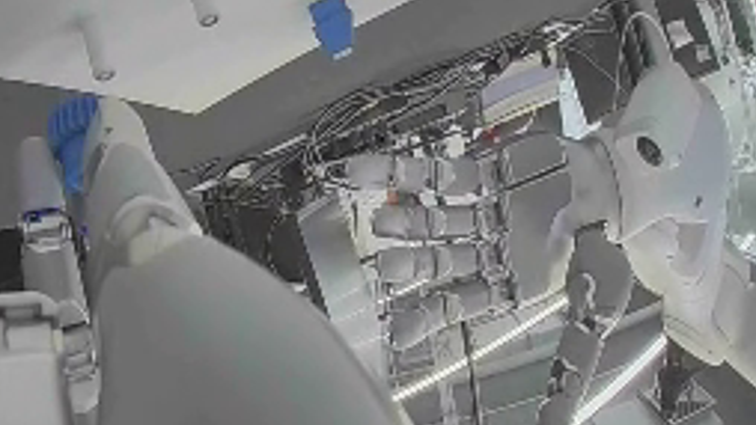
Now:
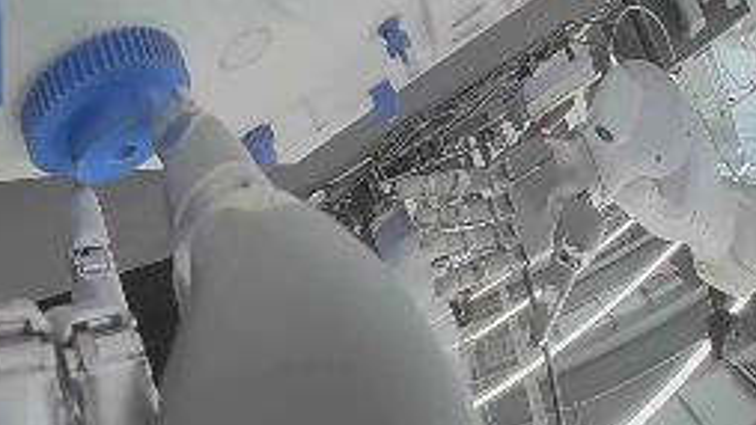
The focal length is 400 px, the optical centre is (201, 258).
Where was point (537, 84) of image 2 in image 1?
[499, 88]
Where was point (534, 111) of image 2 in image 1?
[488, 118]
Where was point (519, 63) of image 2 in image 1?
[489, 56]
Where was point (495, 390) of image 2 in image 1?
[410, 389]
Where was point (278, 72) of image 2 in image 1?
out of view
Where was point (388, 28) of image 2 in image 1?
out of view
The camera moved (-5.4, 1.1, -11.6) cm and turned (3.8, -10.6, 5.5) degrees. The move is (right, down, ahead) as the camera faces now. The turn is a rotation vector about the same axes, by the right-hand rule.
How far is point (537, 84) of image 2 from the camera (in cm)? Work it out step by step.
Same point in image 1: (499, 88)
Lens distortion: too large to triangulate
Depth by eye ≈ 67.2 cm
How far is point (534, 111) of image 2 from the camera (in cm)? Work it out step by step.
Same point in image 1: (488, 118)
Lens distortion: too large to triangulate
Depth by eye ≈ 70.5 cm
